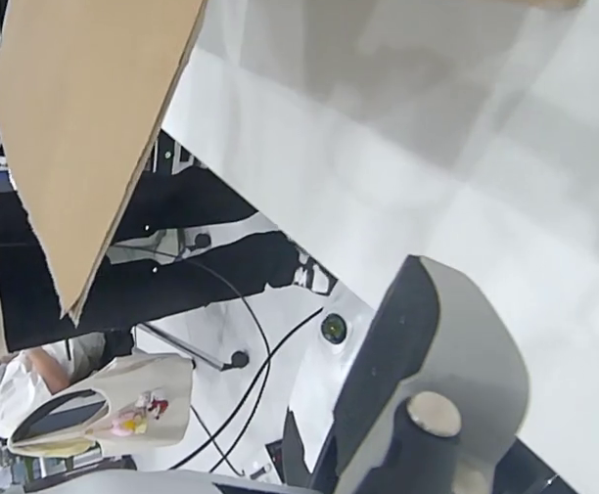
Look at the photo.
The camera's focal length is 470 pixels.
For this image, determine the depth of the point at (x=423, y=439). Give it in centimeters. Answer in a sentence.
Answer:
The point at (x=423, y=439) lies at roughly 8.0 centimeters from the camera.
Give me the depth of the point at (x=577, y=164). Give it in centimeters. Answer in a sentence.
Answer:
The camera sees the point at (x=577, y=164) at a depth of 22.3 centimeters.
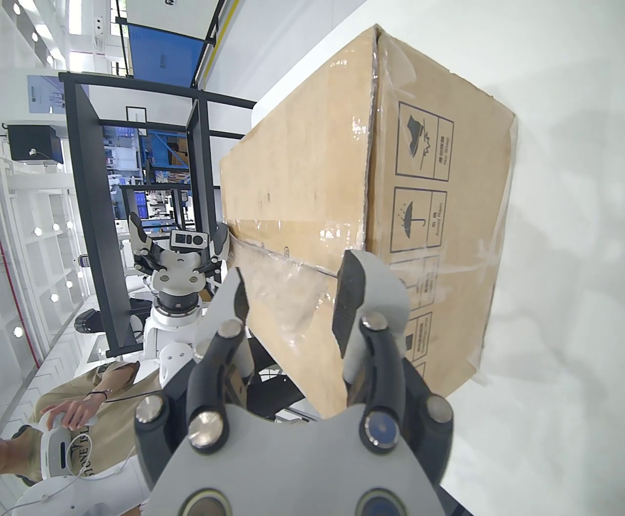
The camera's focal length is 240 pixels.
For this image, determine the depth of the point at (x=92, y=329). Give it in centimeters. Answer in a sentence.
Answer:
The point at (x=92, y=329) lies at roughly 138.4 centimeters from the camera.
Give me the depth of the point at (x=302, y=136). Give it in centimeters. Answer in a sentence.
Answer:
The camera sees the point at (x=302, y=136) at a depth of 15.2 centimeters.
